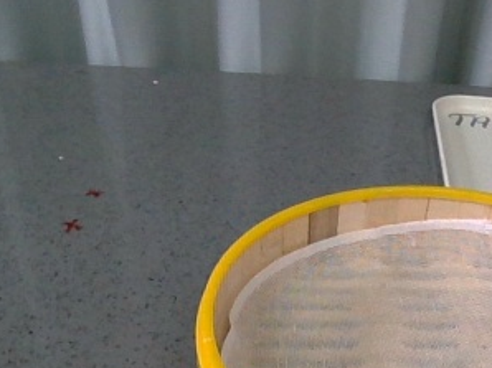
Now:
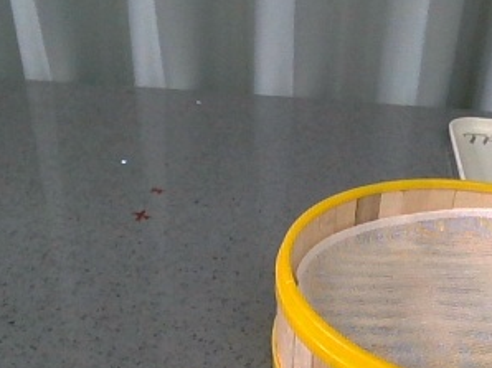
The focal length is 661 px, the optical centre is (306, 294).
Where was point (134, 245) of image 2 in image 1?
[58, 264]
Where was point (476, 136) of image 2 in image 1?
[463, 116]
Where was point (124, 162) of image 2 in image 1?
[61, 158]
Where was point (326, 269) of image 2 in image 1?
[270, 302]
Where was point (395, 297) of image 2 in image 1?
[352, 337]
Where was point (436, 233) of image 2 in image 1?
[406, 249]
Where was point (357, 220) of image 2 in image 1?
[311, 238]
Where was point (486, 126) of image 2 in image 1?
[474, 105]
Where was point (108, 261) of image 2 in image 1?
[25, 286]
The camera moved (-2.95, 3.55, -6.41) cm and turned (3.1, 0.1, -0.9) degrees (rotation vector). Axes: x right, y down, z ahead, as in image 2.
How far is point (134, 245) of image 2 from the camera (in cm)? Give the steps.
In image 1: (58, 264)
Lens distortion: small
Corrected for the turn = (58, 264) rotated by (-3.1, -0.1, 0.9) degrees = (57, 296)
Parallax in x = 57 - 134 = -77 px
Pixels from centre = 57 - 306 = -249 px
Depth = (focal length * move right - pixels from centre * move ahead) / parallax = (661 * (-2.95) - (-249) * (-6.41)) / (-77) = (-1949.95 - 1596.09) / (-77) = -3546.04 / (-77) = 46.1 cm
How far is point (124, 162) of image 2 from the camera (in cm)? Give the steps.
In image 1: (61, 158)
Lens distortion: small
Corrected for the turn = (61, 158) rotated by (-3.1, -0.1, 0.9) degrees = (64, 191)
Parallax in x = 64 - 124 = -60 px
Pixels from centre = 64 - 306 = -242 px
Depth = (focal length * move right - pixels from centre * move ahead) / parallax = (661 * (-2.95) - (-242) * (-6.41)) / (-60) = (-1949.95 - 1551.22) / (-60) = -3501.17 / (-60) = 58.4 cm
